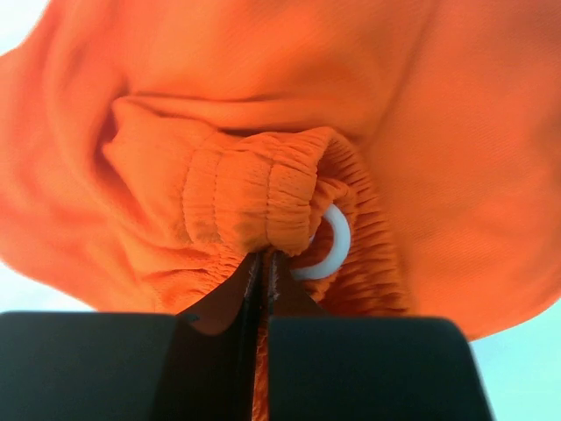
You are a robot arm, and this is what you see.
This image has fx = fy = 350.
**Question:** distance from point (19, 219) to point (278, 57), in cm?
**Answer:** 13.2

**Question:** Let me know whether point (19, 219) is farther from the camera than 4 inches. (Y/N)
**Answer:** Y

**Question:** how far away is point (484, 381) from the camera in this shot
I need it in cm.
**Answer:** 20.4

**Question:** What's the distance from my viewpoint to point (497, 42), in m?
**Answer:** 0.128

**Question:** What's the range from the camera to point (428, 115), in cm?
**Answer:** 13.8

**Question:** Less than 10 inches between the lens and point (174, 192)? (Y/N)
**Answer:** Y

